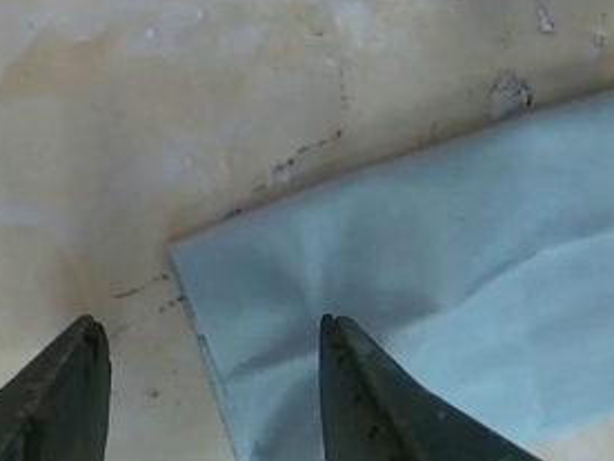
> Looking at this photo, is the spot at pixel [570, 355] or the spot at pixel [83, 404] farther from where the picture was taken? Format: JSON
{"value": "spot at pixel [570, 355]"}
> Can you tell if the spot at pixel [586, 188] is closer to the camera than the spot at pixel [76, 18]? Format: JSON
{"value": false}
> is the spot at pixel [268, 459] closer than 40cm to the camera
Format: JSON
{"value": true}
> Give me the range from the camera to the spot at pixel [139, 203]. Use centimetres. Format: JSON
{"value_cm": 14.6}
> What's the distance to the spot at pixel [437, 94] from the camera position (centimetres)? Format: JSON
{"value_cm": 15.8}
